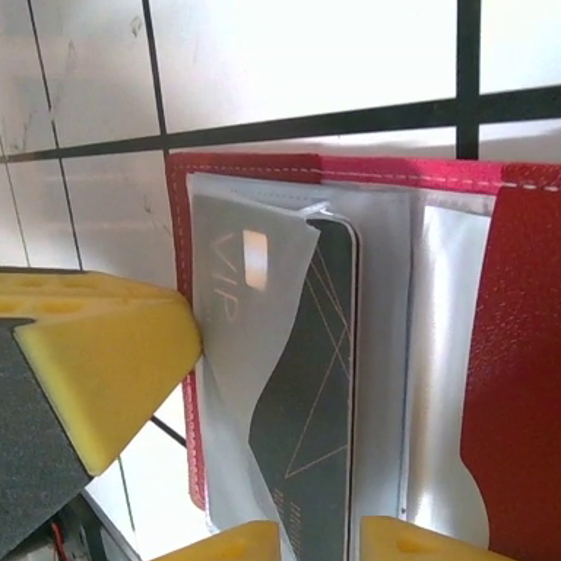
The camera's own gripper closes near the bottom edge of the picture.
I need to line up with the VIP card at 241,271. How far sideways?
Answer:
left 1.5cm
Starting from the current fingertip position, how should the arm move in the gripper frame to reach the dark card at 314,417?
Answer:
left 0.1cm, up 1.3cm, forward 1.8cm
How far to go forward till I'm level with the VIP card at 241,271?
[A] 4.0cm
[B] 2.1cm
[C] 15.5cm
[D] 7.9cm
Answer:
[A]
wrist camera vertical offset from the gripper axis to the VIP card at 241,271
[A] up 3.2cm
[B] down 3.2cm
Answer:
[A]
